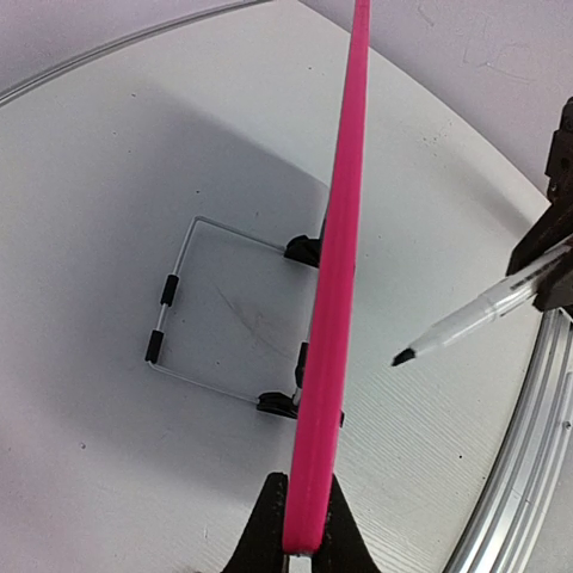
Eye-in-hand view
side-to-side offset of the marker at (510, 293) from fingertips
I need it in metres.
0.065 m right
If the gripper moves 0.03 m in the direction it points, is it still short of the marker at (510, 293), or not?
yes
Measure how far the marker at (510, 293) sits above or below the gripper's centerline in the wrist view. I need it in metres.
0.032 m up
